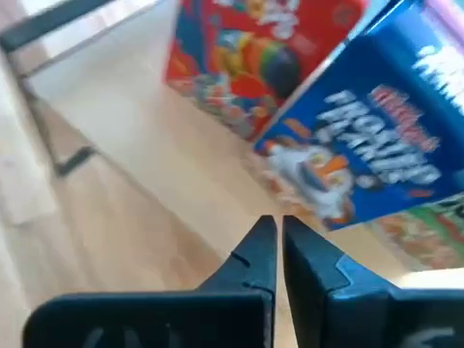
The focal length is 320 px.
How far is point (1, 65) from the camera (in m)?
0.313
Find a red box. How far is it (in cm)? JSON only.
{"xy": [252, 43], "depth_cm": 15.1}
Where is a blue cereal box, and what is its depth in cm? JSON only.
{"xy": [388, 138], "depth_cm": 12.8}
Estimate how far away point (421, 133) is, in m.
0.118
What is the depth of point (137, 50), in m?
0.210
